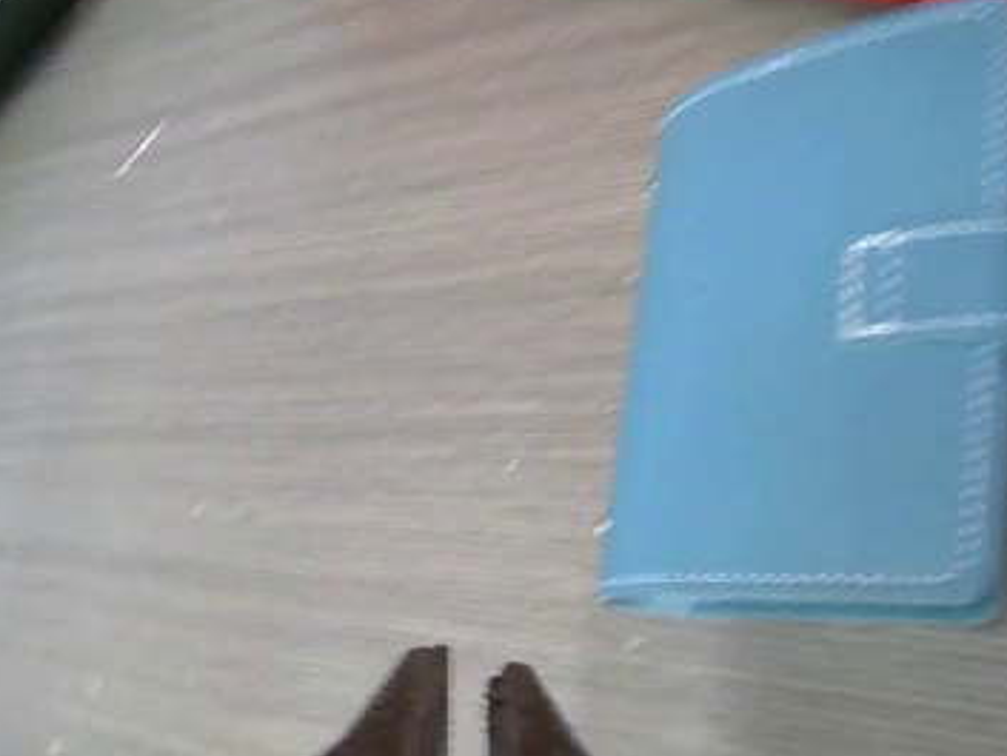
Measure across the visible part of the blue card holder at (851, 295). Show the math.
Physical size ≈ 10.7 cm
Opposite edges: (810, 615), (888, 18)
Apparent size = √((888 − 810)² + (615 − 18)²) = 602 px
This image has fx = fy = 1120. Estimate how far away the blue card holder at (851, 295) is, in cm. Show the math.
Distance = focal length × physical size / apparent size = 1120 × 10.7 / 602 = 19.9 cm
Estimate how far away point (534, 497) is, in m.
0.247
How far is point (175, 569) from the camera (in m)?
0.315
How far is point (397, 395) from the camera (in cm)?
27.9
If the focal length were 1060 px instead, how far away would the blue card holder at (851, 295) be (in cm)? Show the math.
Distance = focal length × physical size / apparent size = 1060 × 10.7 / 602 = 18.8 cm
